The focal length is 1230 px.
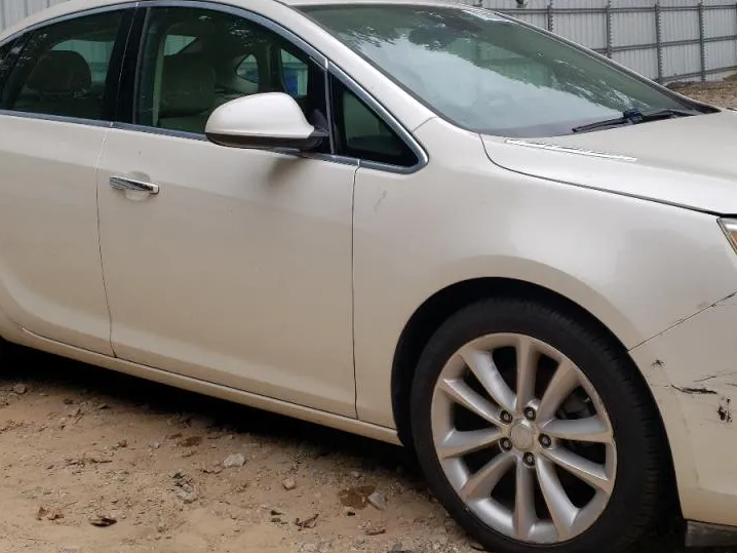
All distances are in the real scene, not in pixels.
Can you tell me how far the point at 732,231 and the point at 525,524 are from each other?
949 mm

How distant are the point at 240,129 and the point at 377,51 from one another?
1.80 feet

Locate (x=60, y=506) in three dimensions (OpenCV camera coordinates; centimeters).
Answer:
(-94, 70, 381)

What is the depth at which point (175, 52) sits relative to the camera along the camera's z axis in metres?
4.19

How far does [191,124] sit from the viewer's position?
4.04 m

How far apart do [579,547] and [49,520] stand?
5.22ft

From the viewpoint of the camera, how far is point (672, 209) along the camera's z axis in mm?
2903

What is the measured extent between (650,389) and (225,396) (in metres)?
1.57

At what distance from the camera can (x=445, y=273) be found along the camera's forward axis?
3.24 m

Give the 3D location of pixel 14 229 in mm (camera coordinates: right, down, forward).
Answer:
(-1265, -169, 4499)

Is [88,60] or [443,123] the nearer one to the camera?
[443,123]

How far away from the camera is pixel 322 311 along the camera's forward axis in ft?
11.7

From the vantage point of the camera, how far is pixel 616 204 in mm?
2984

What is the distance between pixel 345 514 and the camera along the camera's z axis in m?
3.68

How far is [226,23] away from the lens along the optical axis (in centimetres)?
408

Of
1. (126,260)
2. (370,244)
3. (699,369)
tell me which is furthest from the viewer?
(126,260)

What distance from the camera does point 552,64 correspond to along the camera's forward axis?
164 inches

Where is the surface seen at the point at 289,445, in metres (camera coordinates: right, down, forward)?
(-0.27, 0.58, 4.25)

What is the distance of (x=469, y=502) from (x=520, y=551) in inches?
7.6

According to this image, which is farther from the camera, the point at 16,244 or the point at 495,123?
the point at 16,244

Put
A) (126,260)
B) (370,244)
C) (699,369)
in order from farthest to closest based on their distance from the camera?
(126,260), (370,244), (699,369)

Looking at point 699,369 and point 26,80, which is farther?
point 26,80

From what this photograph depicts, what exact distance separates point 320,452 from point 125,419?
2.82ft
